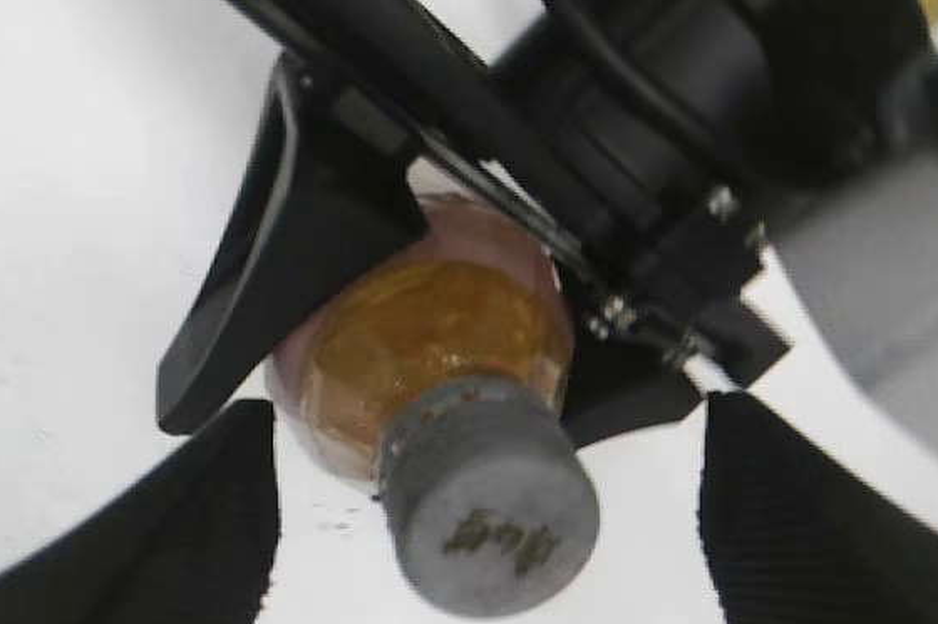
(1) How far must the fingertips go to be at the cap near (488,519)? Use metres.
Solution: About 0.013 m.
